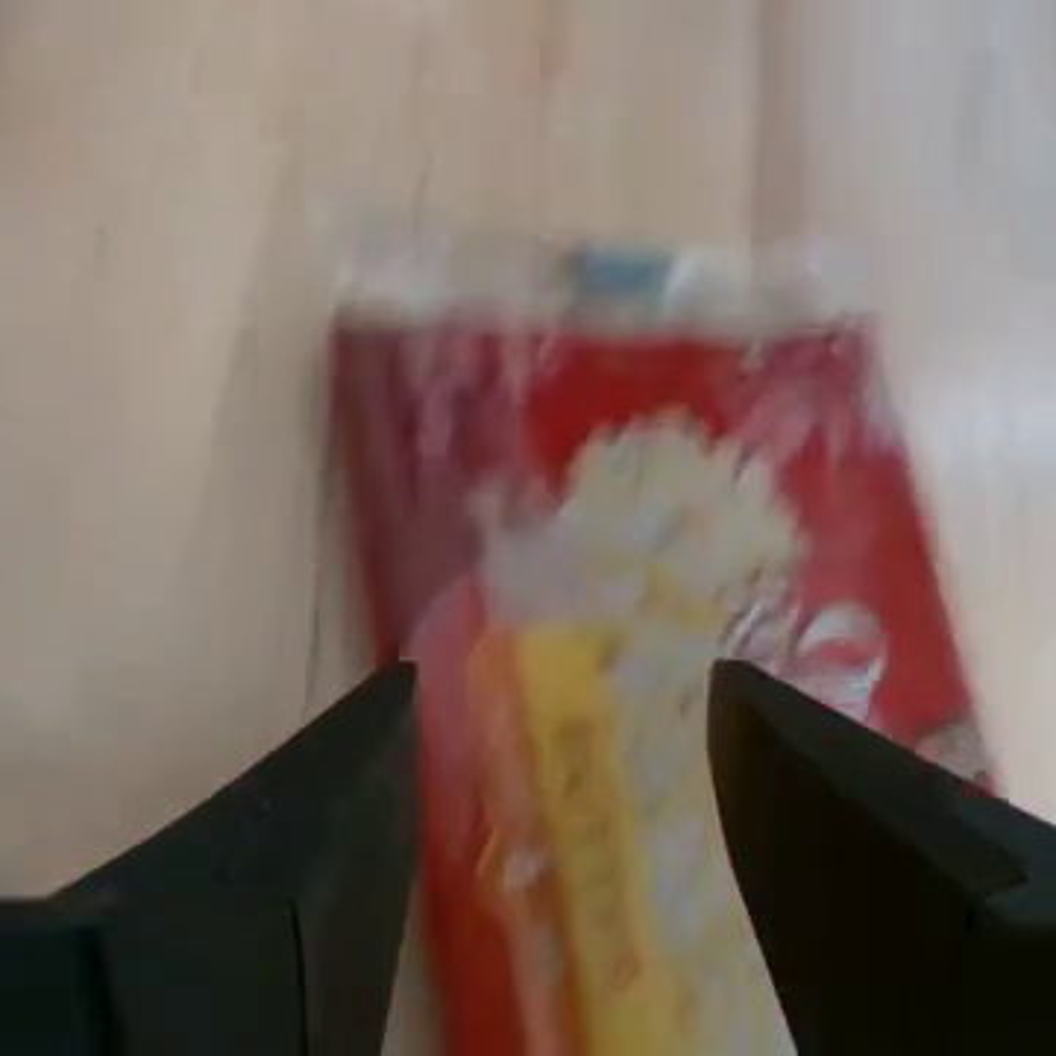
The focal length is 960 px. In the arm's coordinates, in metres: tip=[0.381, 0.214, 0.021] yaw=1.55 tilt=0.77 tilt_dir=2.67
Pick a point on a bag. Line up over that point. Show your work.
Bag: pixel (640, 588)
Going straight down, the gripper lands at: (518, 713)
Offset right in the picture ≈ 0.020 m
Offset up in the picture ≈ 0.019 m
Picture right, in the arm's axes = (cos(yaw), sin(yaw)) = (cos(1.55), sin(1.55)) = (0.021, 1.000)
Picture up, in the arm's axes = (-sin(yaw), cos(yaw)) = (-1.000, 0.021)
Move = offset right × picture right + offset up × picture up = 0.020 × (0.021, 1.000) + 0.019 × (-1.000, 0.021) = (-0.019, 0.020) m
New position = tip + move = (0.381, 0.214) + (-0.019, 0.020) = (0.362, 0.234) m
Distance to move = √((-0.019)² + 0.020²) = 0.028 m
Lined up to begin with (within 0.02 m)? 0.028 ≥ 0.02, so no
